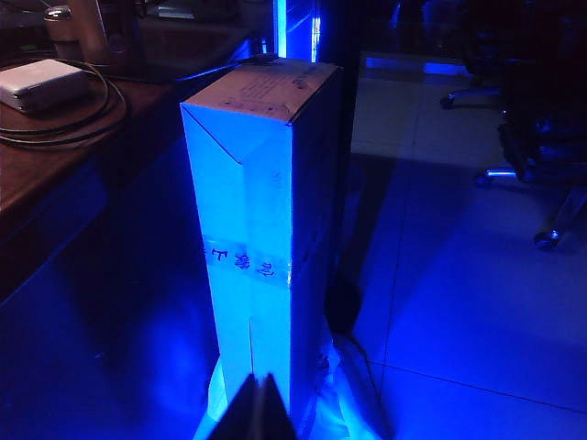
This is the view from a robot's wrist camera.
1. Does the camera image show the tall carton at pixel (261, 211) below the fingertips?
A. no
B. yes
A
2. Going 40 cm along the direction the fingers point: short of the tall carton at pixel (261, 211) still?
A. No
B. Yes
A
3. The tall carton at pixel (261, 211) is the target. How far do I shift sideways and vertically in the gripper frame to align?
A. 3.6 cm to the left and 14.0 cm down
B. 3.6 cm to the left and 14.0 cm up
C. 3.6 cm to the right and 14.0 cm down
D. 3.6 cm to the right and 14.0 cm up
A
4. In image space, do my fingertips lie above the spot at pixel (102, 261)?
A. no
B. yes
A
